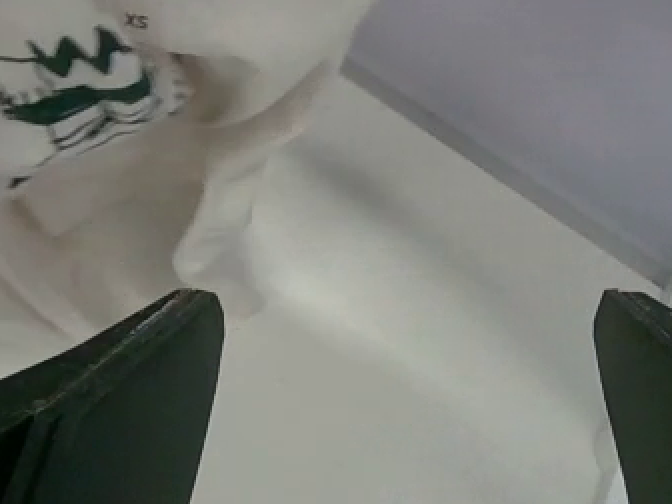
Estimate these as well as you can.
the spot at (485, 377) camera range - 0.598 m.
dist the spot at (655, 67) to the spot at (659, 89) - 0.020 m.
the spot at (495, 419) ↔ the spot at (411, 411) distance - 0.065 m.
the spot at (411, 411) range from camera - 0.573 m.
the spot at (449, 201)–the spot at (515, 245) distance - 0.068 m.
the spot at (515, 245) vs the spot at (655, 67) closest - The spot at (655, 67).
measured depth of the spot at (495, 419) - 0.583 m.
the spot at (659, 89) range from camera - 0.585 m.
